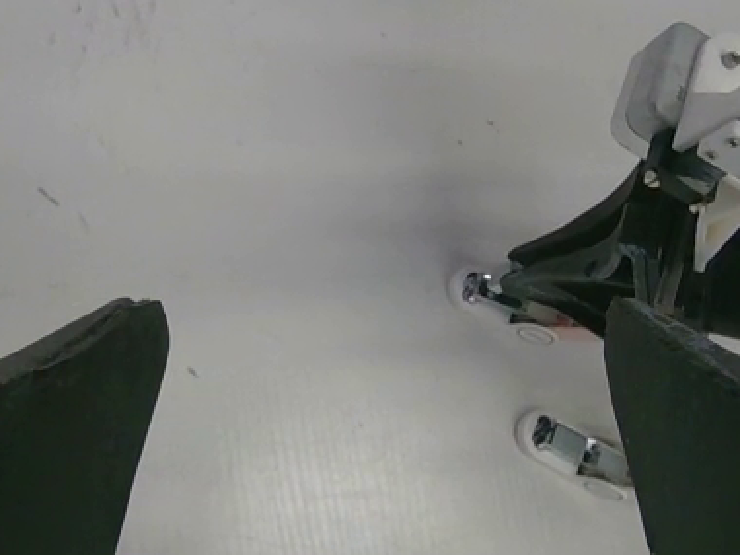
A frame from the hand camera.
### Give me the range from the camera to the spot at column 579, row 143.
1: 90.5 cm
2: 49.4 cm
2

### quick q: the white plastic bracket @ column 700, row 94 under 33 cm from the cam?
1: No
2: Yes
2

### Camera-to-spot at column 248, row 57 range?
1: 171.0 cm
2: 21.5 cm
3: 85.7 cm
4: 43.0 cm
4

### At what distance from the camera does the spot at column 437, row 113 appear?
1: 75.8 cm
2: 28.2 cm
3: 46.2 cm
3

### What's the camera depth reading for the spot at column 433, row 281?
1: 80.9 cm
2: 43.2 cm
2

